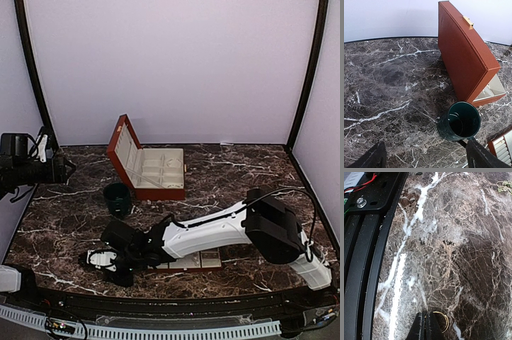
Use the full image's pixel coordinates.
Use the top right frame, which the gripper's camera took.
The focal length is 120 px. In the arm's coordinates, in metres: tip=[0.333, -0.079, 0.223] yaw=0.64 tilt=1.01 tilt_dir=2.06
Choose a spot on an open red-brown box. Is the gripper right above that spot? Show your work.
Open red-brown box: pixel (469, 56)
Going straight down, the gripper lands at: (406, 151)
Gap right in the picture: about 0.084 m
Gap up in the picture: about 0.147 m
Picture right, in the arm's axes = (cos(yaw), sin(yaw)) = (cos(0.64), sin(0.64)) = (0.802, 0.597)
Picture up, in the arm's axes = (-sin(yaw), cos(yaw)) = (-0.597, 0.802)
Move = gap right * picture right + gap up * picture up = 0.084 * (0.802, 0.597) + 0.147 * (-0.597, 0.802) = (-0.020, 0.168) m
New position = tip + move = (0.333, -0.079) + (-0.020, 0.168) = (0.313, 0.089) m
Distance to move = sqrt((-0.020)^2 + 0.168^2) = 0.169 m
Lined up (within 0.02 m)? 0.169 >= 0.02, so no
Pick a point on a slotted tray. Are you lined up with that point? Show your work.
Slotted tray: pixel (510, 145)
Going straight down, the gripper lands at: (406, 151)
Gap right in the picture: about 0.338 m
Gap up in the picture: about -0.017 m, ignoring height (the point only appears above the landing spot because of the viewpoint)
Picture right, in the arm's axes = (cos(yaw), sin(yaw)) = (cos(0.64), sin(0.64)) = (0.802, 0.597)
Picture up, in the arm's axes = (-sin(yaw), cos(yaw)) = (-0.597, 0.802)
Move = gap right * picture right + gap up * picture up = 0.338 * (0.802, 0.597) + (-0.017) * (-0.597, 0.802) = (0.281, 0.188) m
New position = tip + move = (0.333, -0.079) + (0.281, 0.188) = (0.614, 0.109) m
Distance to move = sqrt(0.281^2 + 0.188^2) = 0.338 m
Lined up (within 0.02 m)? 0.338 >= 0.02, so no
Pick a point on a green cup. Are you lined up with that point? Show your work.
Green cup: pixel (460, 120)
Going straight down, the gripper lands at: (406, 151)
Gap right in the picture: about 0.148 m
Gap up in the picture: about 0.085 m
Picture right, in the arm's axes = (cos(yaw), sin(yaw)) = (cos(0.64), sin(0.64)) = (0.802, 0.597)
Picture up, in the arm's axes = (-sin(yaw), cos(yaw)) = (-0.597, 0.802)
Move = gap right * picture right + gap up * picture up = 0.148 * (0.802, 0.597) + 0.085 * (-0.597, 0.802) = (0.068, 0.157) m
New position = tip + move = (0.333, -0.079) + (0.068, 0.157) = (0.401, 0.078) m
Distance to move = sqrt(0.068^2 + 0.157^2) = 0.171 m
Lined up (within 0.02 m)? 0.171 >= 0.02, so no
